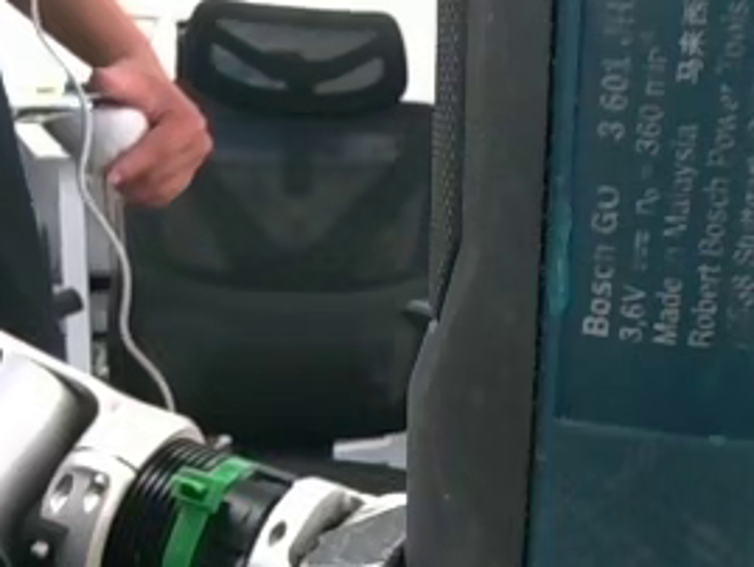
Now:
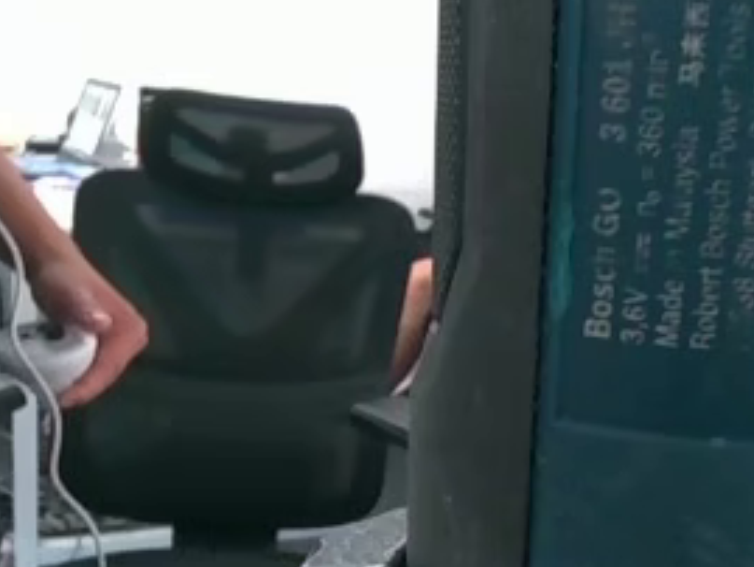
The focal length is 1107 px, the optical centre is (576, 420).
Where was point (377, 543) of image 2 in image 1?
on the gripper
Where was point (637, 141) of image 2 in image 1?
moved
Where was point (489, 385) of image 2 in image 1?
on the gripper
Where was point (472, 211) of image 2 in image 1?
on the gripper
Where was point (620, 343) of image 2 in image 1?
moved
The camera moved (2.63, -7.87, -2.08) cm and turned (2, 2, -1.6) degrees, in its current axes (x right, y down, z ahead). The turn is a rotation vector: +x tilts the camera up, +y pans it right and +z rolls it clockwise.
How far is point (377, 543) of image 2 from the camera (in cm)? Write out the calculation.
Match in image 1: it moves with the camera, so can't triangulate
Depth by eye ≈ 8.5 cm
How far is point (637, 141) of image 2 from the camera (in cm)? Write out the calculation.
Match in image 1: it moved, so can't triangulate
Depth by eye ≈ 6.1 cm
